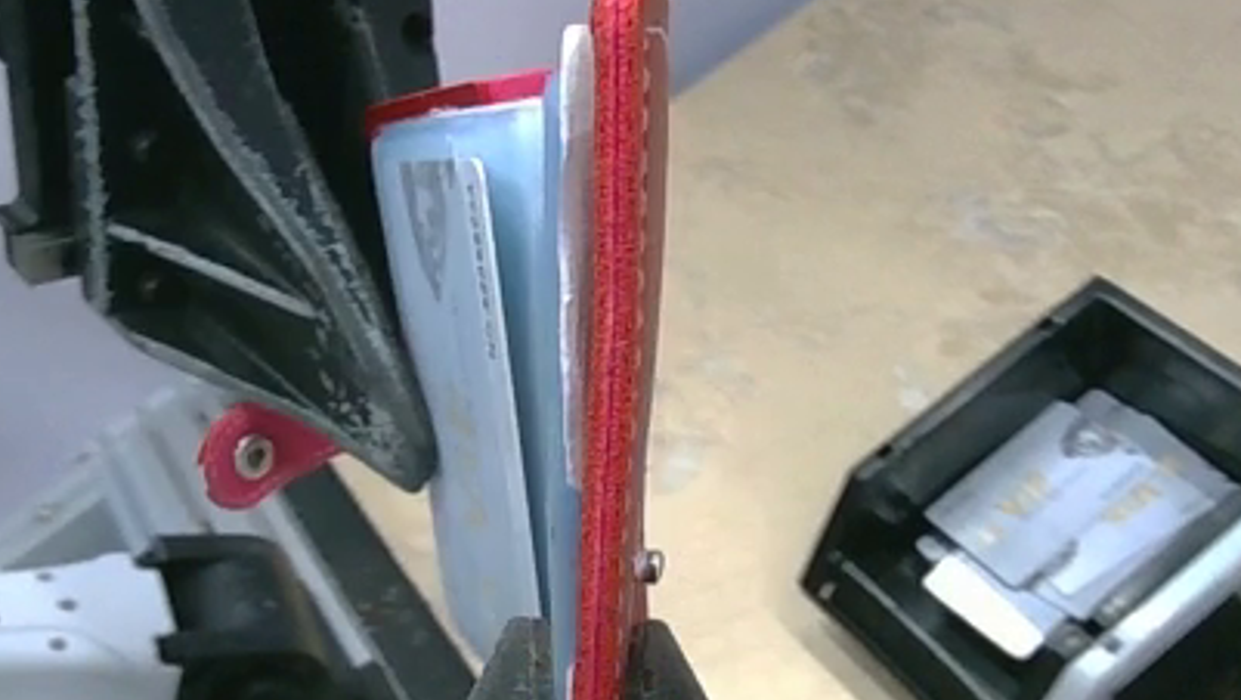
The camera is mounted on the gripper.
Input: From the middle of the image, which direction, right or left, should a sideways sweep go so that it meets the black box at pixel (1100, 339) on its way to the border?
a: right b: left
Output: a
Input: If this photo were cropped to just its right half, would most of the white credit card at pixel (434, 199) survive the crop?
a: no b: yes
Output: a
